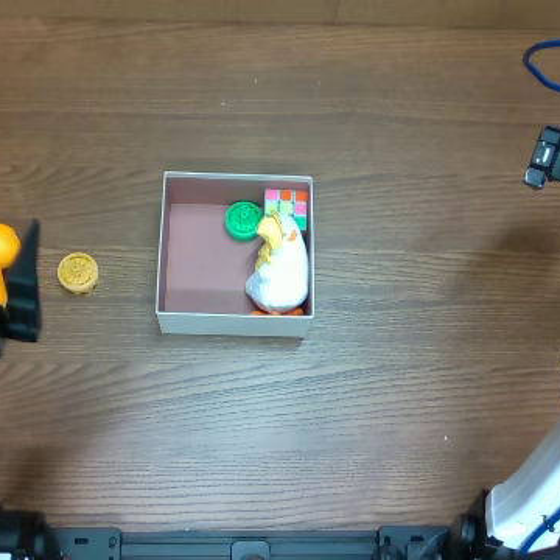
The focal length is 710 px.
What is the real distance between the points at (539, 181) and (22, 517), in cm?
63.7
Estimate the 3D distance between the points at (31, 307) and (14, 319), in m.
0.022
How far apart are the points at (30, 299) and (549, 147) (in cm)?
57.3
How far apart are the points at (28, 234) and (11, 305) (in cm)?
5.9
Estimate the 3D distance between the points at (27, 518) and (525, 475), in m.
0.476
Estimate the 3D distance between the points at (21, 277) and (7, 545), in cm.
32.5
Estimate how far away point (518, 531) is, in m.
0.662
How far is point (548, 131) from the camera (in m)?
0.770
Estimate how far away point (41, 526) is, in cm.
70.8
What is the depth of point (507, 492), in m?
0.680
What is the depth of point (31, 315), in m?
0.492
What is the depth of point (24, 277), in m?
0.475
